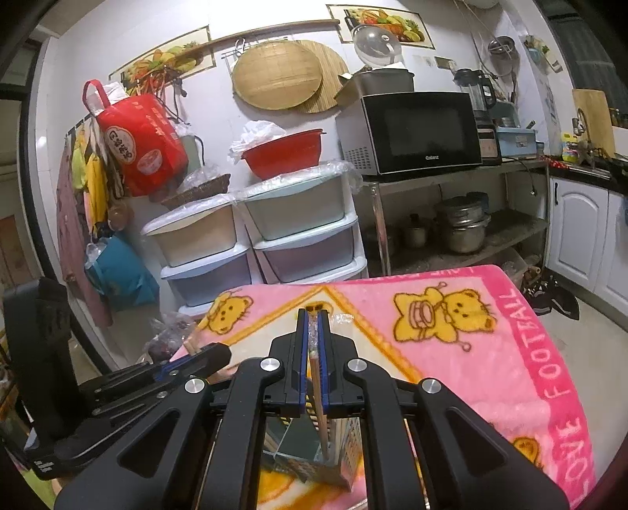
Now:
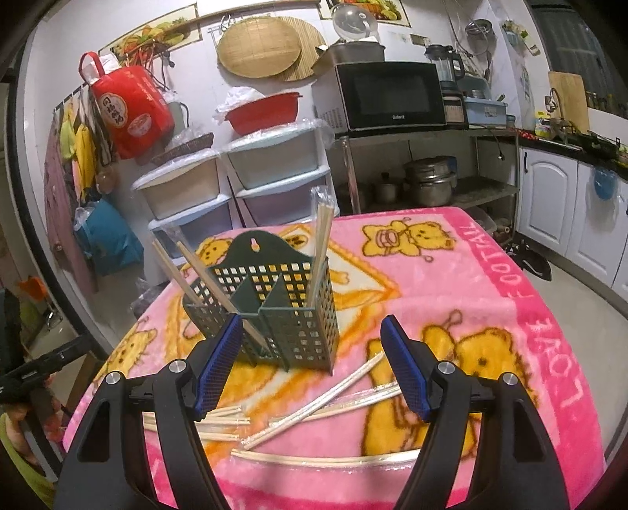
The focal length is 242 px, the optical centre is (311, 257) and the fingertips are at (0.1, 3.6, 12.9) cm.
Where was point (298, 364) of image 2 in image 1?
[316, 479]
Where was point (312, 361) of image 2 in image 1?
[330, 479]
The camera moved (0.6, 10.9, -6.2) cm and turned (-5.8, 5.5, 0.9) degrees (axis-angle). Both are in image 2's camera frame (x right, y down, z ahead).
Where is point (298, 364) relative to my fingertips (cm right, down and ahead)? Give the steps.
Match in image 1: (316, 479)
Lens distortion: too large to triangulate
Depth: about 27.8 cm
Right of the camera: about -1.6 cm
Down from the camera: about 13.2 cm
From the fingertips = (right, down, depth) - fingertips = (-1.6, 13.2, 27.8) - (0.1, 3.6, 12.9) = (-1.7, 9.6, 14.9) cm
Between the fingers? no
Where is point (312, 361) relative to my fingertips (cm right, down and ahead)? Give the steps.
Match in image 1: (330, 479)
Lens distortion: too large to triangulate
Depth: about 26.8 cm
Right of the camera: about 0.1 cm
Down from the camera: about 12.3 cm
From the fingertips = (right, down, depth) - fingertips = (0.1, 12.3, 26.8) - (0.1, 3.6, 12.9) = (0.0, 8.7, 13.9) cm
Between the fingers? no
